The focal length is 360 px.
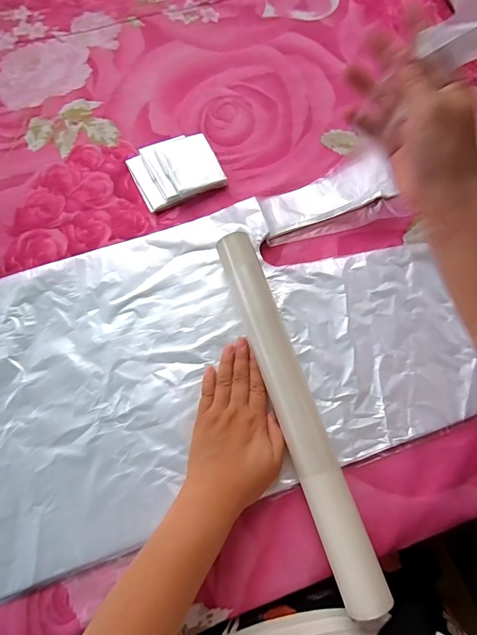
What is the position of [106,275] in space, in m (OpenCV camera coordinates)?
(-0.149, -0.048, 0.413)

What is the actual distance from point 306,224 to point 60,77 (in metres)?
0.41

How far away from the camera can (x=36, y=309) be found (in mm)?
404

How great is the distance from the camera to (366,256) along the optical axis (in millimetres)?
415

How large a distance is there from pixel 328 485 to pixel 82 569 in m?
0.24

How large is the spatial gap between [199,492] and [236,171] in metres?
0.37

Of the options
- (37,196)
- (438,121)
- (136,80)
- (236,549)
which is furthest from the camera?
(136,80)

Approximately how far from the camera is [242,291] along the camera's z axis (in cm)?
38.2

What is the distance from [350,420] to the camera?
362 millimetres

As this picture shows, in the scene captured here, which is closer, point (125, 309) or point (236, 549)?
point (236, 549)

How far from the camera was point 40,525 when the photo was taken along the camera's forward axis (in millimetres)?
341

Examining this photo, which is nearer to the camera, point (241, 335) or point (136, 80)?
point (241, 335)

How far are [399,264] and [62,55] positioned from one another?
1.805ft

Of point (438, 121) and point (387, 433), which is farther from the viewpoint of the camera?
point (387, 433)

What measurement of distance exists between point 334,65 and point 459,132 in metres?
0.36

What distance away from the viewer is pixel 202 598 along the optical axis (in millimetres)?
323

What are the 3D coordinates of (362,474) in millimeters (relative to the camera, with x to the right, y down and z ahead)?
(119, 151, 350)

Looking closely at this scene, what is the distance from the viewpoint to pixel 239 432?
0.34 meters

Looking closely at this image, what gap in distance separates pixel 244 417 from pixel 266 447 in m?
0.03

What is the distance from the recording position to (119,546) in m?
0.33

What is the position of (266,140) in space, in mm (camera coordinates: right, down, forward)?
(37, -231, 475)

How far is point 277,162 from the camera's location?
0.46m

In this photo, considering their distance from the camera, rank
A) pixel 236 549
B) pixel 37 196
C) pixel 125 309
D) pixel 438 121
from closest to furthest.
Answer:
pixel 438 121, pixel 236 549, pixel 125 309, pixel 37 196
